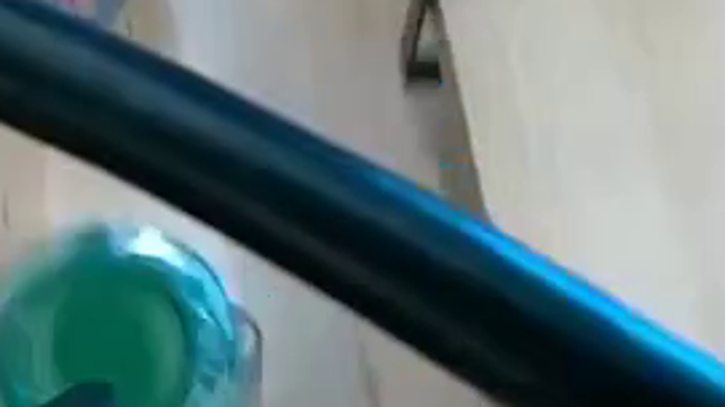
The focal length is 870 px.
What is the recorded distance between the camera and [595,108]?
9.26 inches

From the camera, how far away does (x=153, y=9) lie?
0.944 feet

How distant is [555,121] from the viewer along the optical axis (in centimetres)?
23.3

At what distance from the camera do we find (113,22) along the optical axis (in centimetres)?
28.1

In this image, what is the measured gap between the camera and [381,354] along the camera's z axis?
247 mm

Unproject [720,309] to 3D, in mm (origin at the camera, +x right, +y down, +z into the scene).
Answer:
(83, 25, 216)

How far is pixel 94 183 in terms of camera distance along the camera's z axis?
0.853ft

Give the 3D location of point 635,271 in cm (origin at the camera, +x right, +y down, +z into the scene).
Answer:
(6.4, 1.7, 21.8)

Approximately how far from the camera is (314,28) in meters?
0.291

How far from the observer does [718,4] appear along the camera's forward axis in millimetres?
251

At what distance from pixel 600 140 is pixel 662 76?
0.085 feet

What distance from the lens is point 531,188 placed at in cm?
22.4

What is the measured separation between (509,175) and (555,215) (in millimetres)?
15

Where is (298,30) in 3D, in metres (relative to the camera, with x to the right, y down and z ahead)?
(-0.022, -0.056, 0.290)
